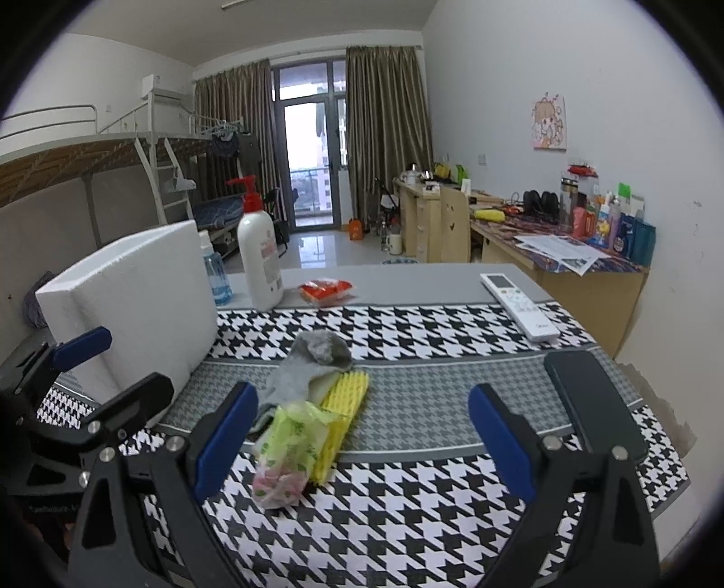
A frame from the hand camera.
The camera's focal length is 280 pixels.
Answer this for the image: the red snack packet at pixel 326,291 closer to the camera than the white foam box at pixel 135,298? no
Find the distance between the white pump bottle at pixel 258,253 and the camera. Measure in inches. 14.2
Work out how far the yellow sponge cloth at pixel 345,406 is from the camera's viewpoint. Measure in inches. 8.6
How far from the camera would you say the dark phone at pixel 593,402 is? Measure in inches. 7.4
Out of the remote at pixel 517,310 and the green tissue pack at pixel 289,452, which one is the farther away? remote
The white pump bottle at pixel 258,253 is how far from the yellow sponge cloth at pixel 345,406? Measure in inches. 9.8
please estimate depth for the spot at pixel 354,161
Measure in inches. 130.1
